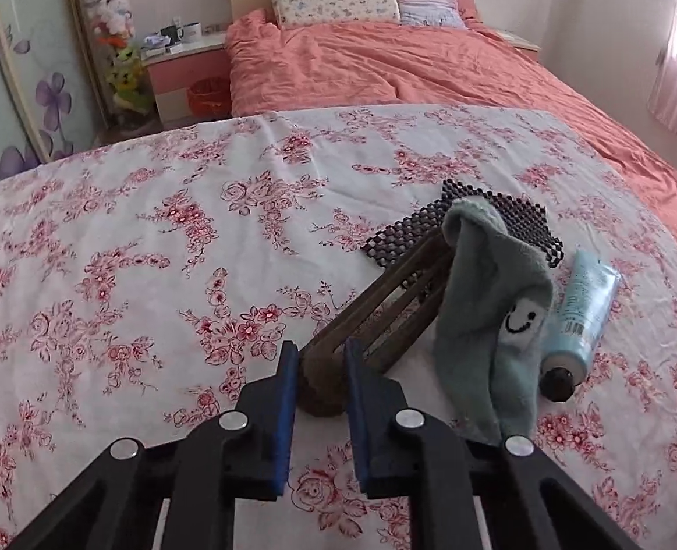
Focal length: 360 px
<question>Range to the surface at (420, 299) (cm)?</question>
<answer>Approx. 16.4 cm.</answer>
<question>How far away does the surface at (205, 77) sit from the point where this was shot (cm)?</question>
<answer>Approx. 147.0 cm.</answer>
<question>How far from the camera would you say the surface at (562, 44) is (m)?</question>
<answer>Approx. 2.107 m.</answer>
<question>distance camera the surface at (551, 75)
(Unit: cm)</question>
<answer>Approx. 130.0 cm.</answer>
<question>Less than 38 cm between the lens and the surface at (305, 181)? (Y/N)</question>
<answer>Y.</answer>
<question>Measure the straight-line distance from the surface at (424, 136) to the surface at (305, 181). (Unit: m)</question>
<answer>Approx. 0.116 m.</answer>
